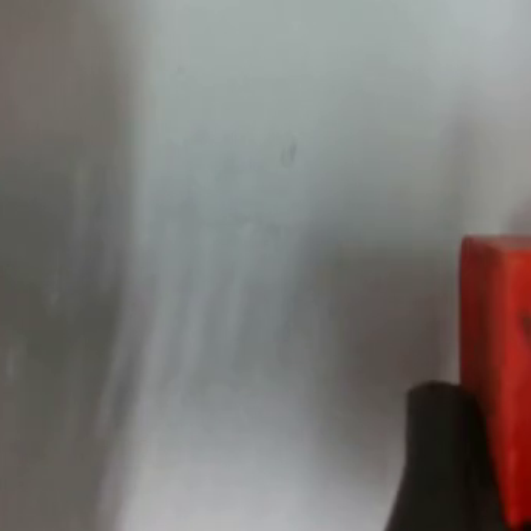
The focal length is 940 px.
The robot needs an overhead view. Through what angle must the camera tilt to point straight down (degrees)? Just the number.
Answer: 10
